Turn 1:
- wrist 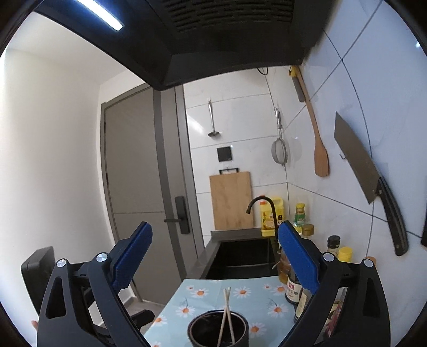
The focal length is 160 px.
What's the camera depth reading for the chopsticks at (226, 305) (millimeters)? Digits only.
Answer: 242
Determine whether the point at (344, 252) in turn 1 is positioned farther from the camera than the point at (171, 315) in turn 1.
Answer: Nope.
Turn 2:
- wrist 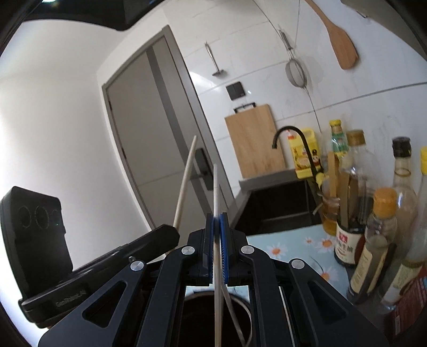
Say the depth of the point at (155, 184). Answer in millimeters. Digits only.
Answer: 1269
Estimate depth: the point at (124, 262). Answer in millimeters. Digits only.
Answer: 86
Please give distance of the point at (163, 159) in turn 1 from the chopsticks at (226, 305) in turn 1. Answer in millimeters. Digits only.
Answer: 1055
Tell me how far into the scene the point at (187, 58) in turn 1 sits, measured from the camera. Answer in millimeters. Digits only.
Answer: 338
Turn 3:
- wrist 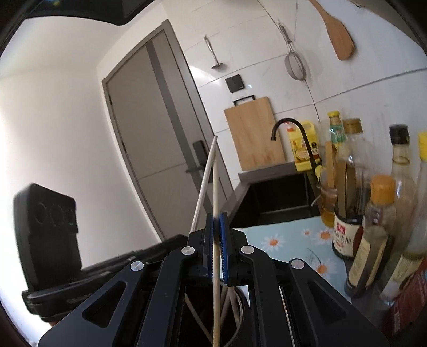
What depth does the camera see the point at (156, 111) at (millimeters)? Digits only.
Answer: 1058
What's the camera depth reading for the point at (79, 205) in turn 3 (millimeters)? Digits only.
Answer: 965
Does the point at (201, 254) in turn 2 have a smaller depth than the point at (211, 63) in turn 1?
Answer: Yep.
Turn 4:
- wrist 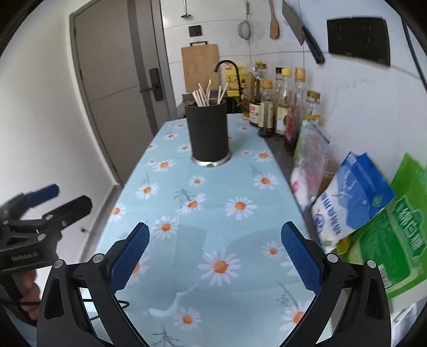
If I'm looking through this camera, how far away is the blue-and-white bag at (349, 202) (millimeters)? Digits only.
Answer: 185
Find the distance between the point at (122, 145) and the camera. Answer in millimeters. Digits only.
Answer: 1419
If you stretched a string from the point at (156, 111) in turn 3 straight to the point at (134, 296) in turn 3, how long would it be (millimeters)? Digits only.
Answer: 1195
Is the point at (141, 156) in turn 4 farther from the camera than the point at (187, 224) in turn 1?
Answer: Yep.
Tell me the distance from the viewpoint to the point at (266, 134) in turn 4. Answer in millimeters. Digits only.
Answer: 535
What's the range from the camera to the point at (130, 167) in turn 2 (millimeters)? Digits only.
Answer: 1330
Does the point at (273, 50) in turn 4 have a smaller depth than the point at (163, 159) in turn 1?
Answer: Yep.
